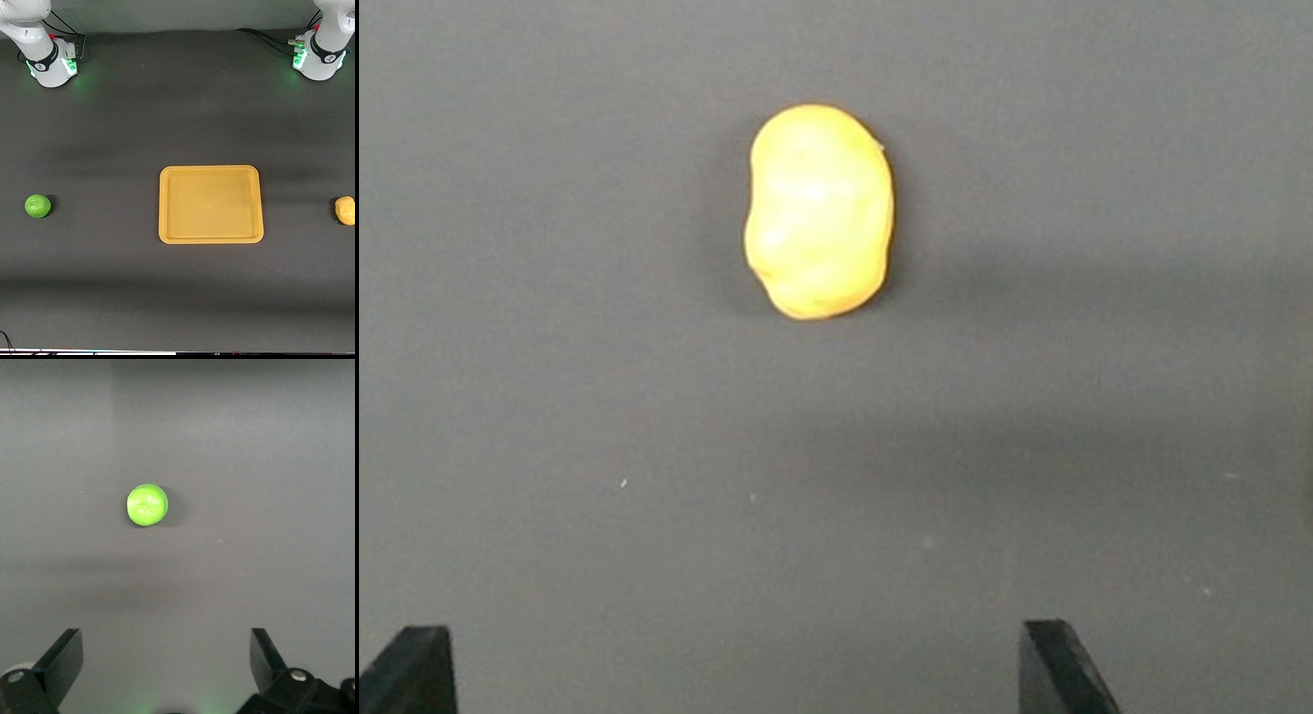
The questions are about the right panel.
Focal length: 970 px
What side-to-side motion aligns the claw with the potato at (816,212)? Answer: That's 1.7 cm to the right.
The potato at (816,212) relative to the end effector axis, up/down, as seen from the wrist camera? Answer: 8.6 cm up relative to the gripper axis.
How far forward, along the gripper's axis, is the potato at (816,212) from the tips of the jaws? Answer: Close to 25.8 cm.
